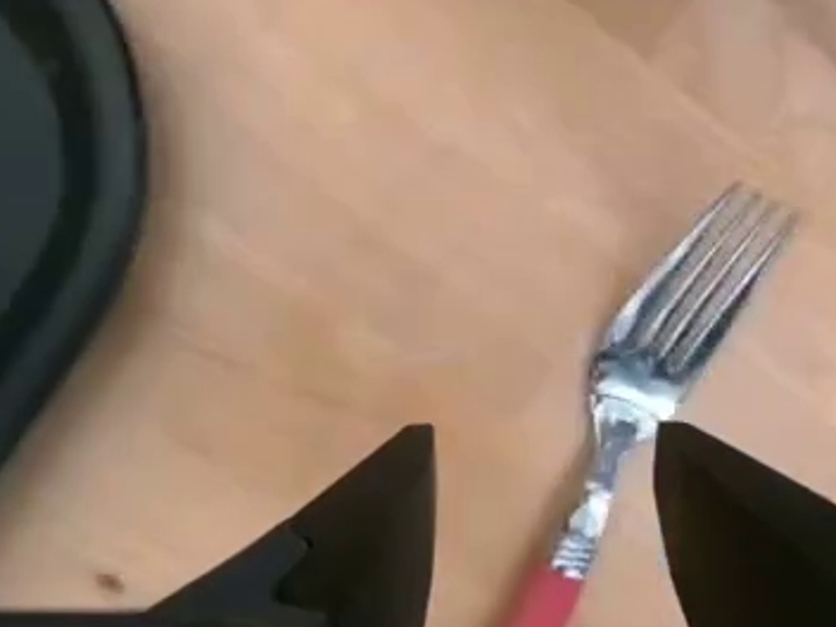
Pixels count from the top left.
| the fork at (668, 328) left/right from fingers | right by 3.7 centimetres |
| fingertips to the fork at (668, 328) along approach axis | 7.7 centimetres |
